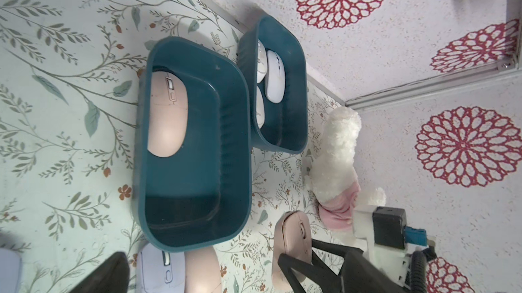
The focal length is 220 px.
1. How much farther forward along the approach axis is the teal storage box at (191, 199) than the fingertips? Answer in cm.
It's 20.1 cm.
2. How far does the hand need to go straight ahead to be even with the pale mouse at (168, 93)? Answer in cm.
22.6 cm along the approach axis.
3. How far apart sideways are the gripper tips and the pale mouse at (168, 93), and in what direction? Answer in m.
Should be 0.093 m to the left.
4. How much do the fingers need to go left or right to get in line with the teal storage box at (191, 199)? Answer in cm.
From here, 7.3 cm to the left.
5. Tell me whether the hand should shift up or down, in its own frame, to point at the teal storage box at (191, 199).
You'd move down.
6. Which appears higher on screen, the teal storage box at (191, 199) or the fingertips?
In the picture, the teal storage box at (191, 199) appears higher than the fingertips.
